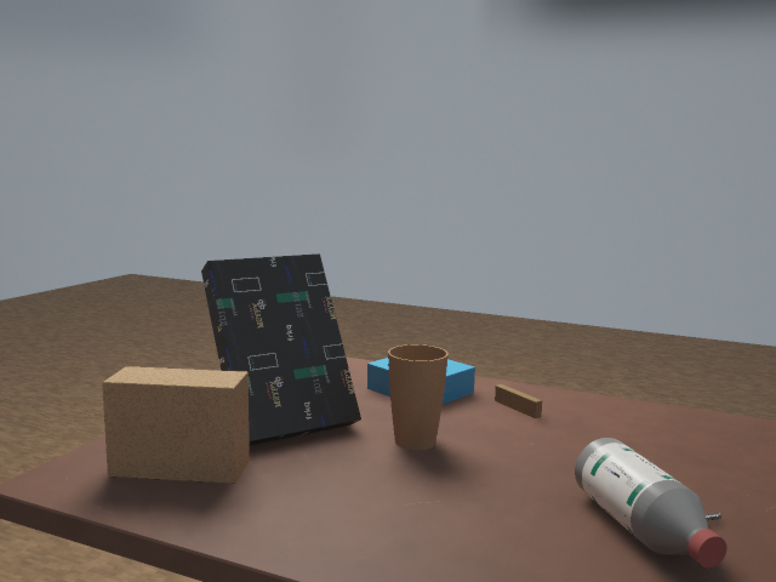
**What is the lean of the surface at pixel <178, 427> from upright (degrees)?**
0

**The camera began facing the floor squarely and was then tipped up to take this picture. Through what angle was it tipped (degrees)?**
79

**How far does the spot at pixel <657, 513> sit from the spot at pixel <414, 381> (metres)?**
0.325

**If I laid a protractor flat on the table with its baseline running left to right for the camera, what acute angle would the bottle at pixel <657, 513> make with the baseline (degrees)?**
75

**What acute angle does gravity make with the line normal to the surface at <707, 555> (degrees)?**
90

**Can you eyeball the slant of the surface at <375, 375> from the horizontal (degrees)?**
90

